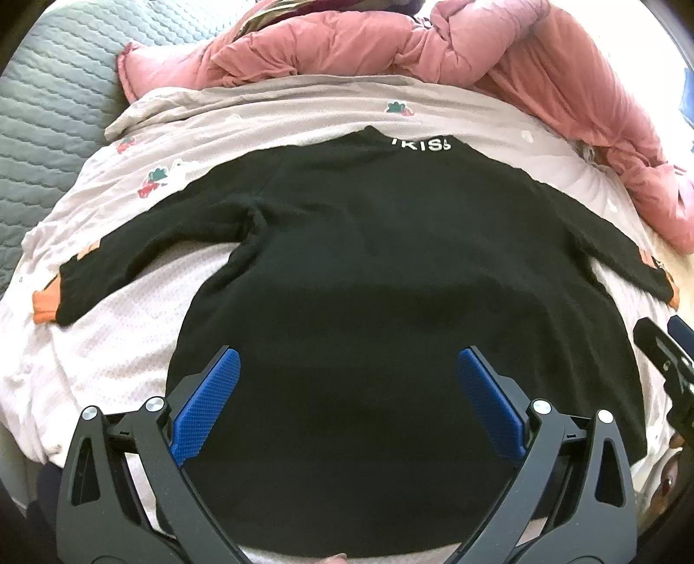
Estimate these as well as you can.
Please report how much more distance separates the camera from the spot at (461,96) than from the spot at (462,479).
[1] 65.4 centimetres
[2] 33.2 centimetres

2

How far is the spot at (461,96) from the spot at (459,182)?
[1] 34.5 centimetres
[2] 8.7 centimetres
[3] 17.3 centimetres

1

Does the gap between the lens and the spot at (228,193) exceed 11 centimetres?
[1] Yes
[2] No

1

